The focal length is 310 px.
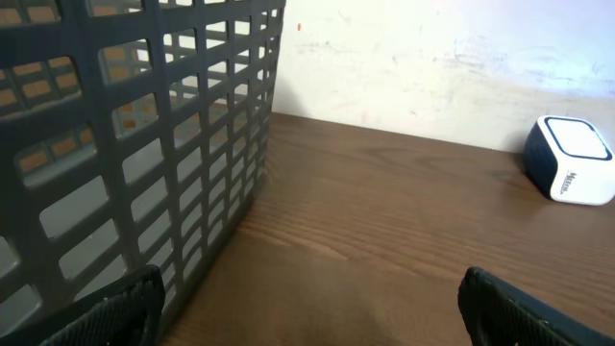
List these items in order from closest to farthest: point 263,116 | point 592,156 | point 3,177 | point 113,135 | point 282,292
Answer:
point 3,177 < point 113,135 < point 282,292 < point 263,116 < point 592,156

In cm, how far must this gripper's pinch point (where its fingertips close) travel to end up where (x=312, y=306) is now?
19.3

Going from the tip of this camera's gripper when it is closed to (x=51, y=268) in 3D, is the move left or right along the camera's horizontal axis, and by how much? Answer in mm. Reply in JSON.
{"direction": "left", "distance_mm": 90}

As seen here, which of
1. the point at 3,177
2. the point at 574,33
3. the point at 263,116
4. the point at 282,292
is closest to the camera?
the point at 3,177

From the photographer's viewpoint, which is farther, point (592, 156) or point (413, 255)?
point (592, 156)

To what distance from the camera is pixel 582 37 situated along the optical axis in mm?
458

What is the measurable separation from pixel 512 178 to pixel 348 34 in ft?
1.159

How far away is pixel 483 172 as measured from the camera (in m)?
0.488

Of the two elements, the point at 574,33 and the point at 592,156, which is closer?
the point at 592,156

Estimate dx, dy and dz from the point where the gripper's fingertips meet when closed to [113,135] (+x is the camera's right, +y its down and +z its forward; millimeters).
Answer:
(-75, -48, 26)

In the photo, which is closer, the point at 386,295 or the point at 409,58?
the point at 386,295

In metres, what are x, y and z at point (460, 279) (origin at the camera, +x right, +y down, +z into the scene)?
(0.150, 0.105, 0.308)

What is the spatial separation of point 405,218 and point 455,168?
0.172m

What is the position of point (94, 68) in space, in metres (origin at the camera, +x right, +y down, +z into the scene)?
(-0.073, -0.036, 0.105)

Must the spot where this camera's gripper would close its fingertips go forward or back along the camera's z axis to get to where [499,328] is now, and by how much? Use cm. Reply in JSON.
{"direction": "back", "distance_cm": 1.7}

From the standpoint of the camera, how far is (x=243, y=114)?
0.256m

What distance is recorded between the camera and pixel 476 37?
48.9cm

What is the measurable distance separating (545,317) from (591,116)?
0.615 metres

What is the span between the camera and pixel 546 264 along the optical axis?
1.095 ft

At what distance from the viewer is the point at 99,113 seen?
0.112 metres

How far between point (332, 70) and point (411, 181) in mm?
252

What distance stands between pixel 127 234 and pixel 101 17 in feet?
0.301

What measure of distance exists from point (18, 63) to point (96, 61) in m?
0.025

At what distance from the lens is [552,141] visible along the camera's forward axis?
437 mm

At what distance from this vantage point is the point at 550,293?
30.1cm

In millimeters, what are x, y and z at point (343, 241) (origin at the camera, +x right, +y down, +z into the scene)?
(37, 74, 339)

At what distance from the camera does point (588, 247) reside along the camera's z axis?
0.361 meters
